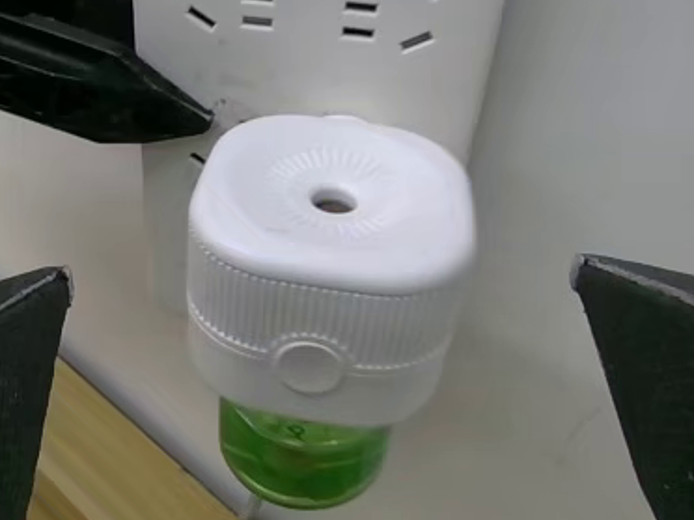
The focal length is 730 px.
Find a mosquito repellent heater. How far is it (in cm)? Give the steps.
Position in the image: (329, 252)
Edge pixels: (189, 307), (456, 318)
Size in pixels = √((456 - 189)² + (318 - 307)²) = 267 px
Physical size ≈ 4.9 cm
Depth = focal length × physical size / size in pixels = 730 × 4.9 / 267 = 13.4 cm
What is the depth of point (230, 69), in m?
0.179
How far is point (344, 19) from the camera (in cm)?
16.5
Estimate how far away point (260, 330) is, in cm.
12.9
